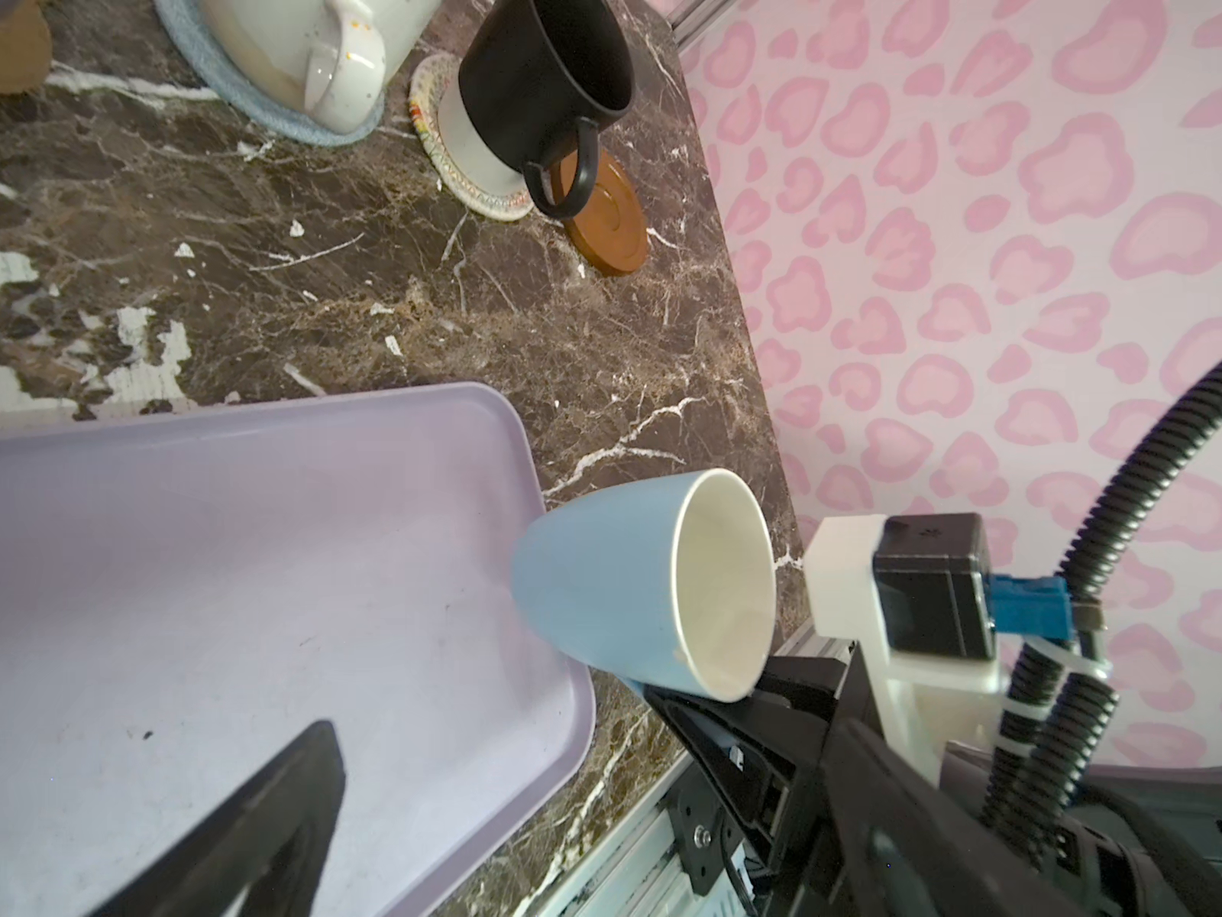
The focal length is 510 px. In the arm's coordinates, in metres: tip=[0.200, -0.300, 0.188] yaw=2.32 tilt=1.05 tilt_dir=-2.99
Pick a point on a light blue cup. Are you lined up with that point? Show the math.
Light blue cup: at (643, 571)
Spot straight below the gripper: (271, 698)
Gap right in the picture ~ 0.076 m
Gap up in the picture ~ 0.042 m
Picture right, in the arm's axes = (cos(yaw), sin(yaw)) = (cos(2.32), sin(2.32)) = (-0.681, 0.732)
Picture up, in the arm's axes = (-sin(yaw), cos(yaw)) = (-0.732, -0.681)
Move = gap right * picture right + gap up * picture up = 0.076 * (-0.681, 0.732) + 0.042 * (-0.732, -0.681) = (-0.083, 0.027) m
Target = tip + move = (0.200, -0.300) + (-0.083, 0.027) = (0.117, -0.273) m
Length of the move = sqrt((-0.083)**2 + 0.027**2) = 0.087 m
Lined up (within 0.02 m)? 0.087 >= 0.02, so no
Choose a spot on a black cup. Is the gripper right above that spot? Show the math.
Black cup: at (547, 78)
Spot straight below the gripper: (271, 698)
Gap right in the picture ~ 0.051 m
Gap up in the picture ~ 0.281 m
Picture right, in the arm's axes = (cos(yaw), sin(yaw)) = (cos(2.32), sin(2.32)) = (-0.681, 0.732)
Picture up, in the arm's axes = (-sin(yaw), cos(yaw)) = (-0.732, -0.681)
Move = gap right * picture right + gap up * picture up = 0.051 * (-0.681, 0.732) + 0.281 * (-0.732, -0.681) = (-0.240, -0.154) m
Target = tip + move = (0.200, -0.300) + (-0.240, -0.154) = (-0.040, -0.454) m
Length of the move = sqrt((-0.240)**2 + (-0.154)**2) = 0.285 m
Lined up (within 0.02 m)? 0.285 >= 0.02, so no
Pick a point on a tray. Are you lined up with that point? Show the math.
Tray: at (150, 590)
Spot straight below the gripper: (271, 698)
Gap right in the picture ~ -0.047 m
Gap up in the picture ~ 0.037 m
Picture right, in the arm's axes = (cos(yaw), sin(yaw)) = (cos(2.32), sin(2.32)) = (-0.681, 0.732)
Picture up, in the arm's axes = (-sin(yaw), cos(yaw)) = (-0.732, -0.681)
Move = gap right * picture right + gap up * picture up = -0.047 * (-0.681, 0.732) + 0.037 * (-0.732, -0.681) = (0.005, -0.060) m
Target = tip + move = (0.200, -0.300) + (0.005, -0.060) = (0.205, -0.360) m
Length of the move = sqrt(0.005**2 + (-0.060)**2) = 0.060 m
Lined up (within 0.02 m)? 0.060 >= 0.02, so no
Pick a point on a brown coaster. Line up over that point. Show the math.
Brown coaster: at (608, 231)
Spot straight below the gripper: (271, 698)
Gap right in the picture ~ 0.196 m
Gap up in the picture ~ 0.333 m
Picture right, in the arm's axes = (cos(yaw), sin(yaw)) = (cos(2.32), sin(2.32)) = (-0.681, 0.732)
Picture up, in the arm's axes = (-sin(yaw), cos(yaw)) = (-0.732, -0.681)
Move = gap right * picture right + gap up * picture up = 0.196 * (-0.681, 0.732) + 0.333 * (-0.732, -0.681) = (-0.377, -0.083) m
Target = tip + move = (0.200, -0.300) + (-0.377, -0.083) = (-0.177, -0.383) m
Length of the move = sqrt((-0.377)**2 + (-0.083)**2) = 0.386 m
Lined up before the move (within 0.02 m)? 0.386 >= 0.02, so no
